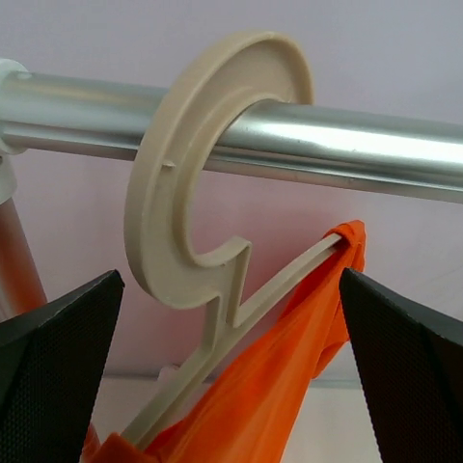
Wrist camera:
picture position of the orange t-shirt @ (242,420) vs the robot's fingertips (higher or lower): lower
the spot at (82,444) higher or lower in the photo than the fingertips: lower
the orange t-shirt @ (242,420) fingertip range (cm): 10
